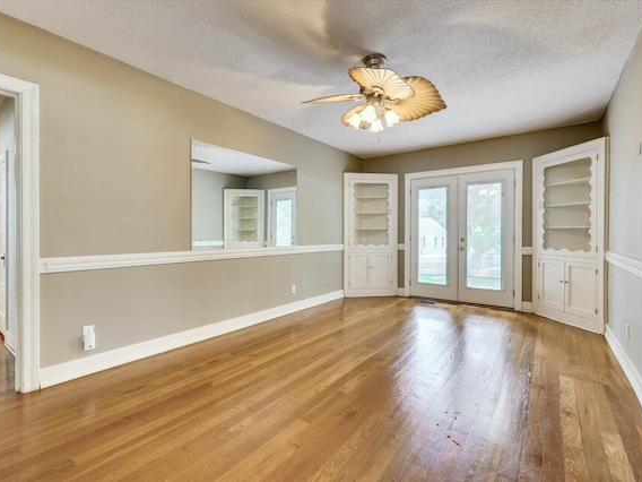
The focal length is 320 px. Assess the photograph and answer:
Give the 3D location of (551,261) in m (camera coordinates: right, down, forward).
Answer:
(3.16, 0.29, 4.24)

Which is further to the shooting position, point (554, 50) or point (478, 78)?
point (478, 78)

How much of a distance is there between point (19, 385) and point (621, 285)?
5.03m

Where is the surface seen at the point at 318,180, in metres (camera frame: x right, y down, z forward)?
(-0.04, -0.99, 5.15)

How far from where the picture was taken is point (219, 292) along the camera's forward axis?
367 cm

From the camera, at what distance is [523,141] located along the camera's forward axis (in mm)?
4627

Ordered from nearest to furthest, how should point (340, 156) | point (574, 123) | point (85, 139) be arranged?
point (85, 139), point (574, 123), point (340, 156)

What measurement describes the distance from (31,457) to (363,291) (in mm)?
4696

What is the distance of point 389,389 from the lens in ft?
7.59

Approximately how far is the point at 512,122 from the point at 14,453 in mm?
5560

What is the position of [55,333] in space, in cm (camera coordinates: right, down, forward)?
(-203, 71, 248)

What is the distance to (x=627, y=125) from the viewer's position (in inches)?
105

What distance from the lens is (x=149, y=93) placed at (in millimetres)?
3030

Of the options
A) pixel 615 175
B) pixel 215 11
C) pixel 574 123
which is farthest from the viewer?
pixel 574 123

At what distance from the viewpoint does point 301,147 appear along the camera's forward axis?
4.80m

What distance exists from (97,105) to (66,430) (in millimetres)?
2408

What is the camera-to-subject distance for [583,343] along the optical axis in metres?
3.26

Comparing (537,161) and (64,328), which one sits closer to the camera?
(64,328)

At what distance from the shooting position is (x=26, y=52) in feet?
7.72

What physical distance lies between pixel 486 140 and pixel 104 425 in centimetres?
565

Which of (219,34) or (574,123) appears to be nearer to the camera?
(219,34)

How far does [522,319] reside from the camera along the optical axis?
4167mm

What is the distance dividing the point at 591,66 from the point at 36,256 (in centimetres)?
483
